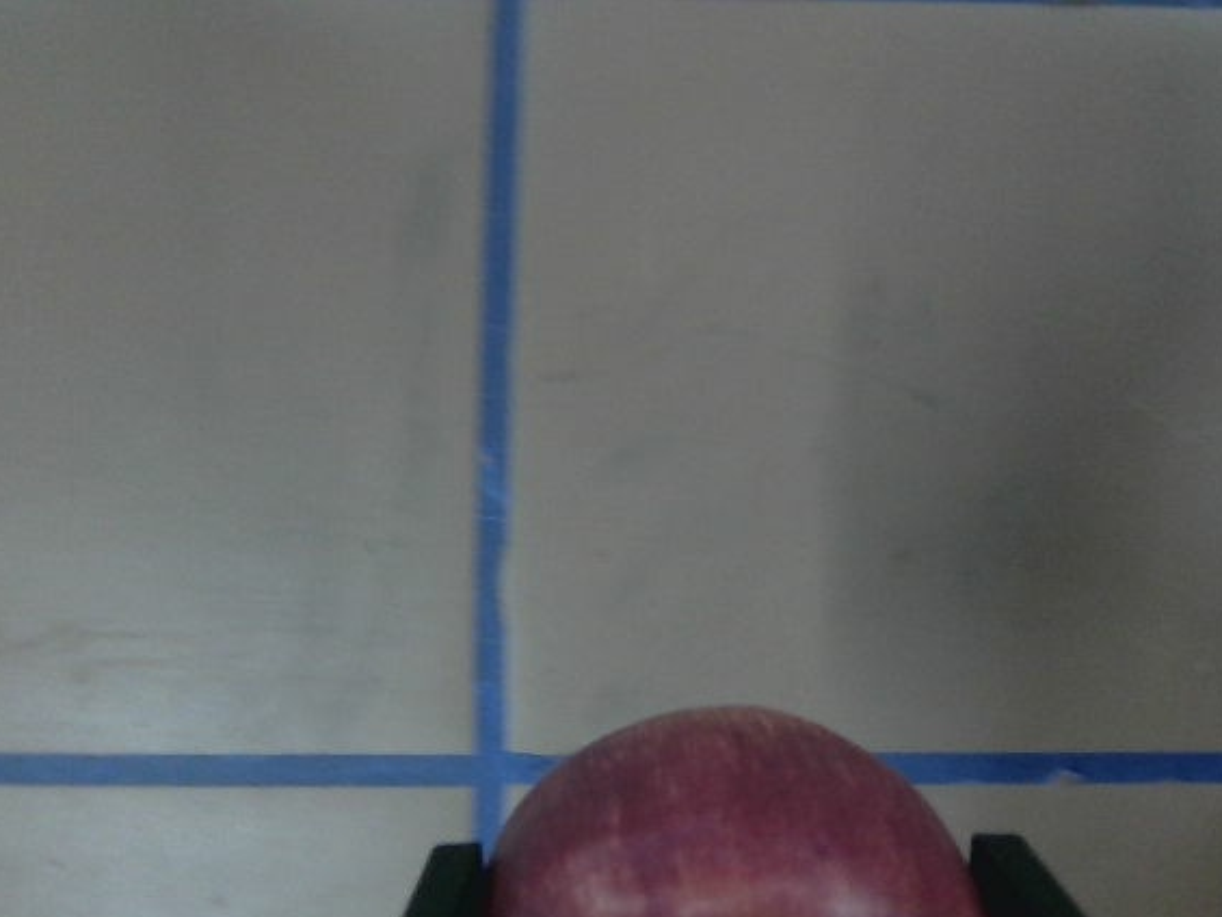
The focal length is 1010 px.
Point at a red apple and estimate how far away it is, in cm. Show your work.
Position in the image: (719, 872)
Endpoints: (492, 871), (967, 871)
Size in pixels = 967 - 492 = 475 px
True size ≈ 6.7 cm
Distance from the camera = focal length × true size / size in pixels = 1010 × 6.7 / 475 = 14.2 cm
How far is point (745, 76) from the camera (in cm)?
30.1
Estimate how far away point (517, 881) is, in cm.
13.8
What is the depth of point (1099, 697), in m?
0.311
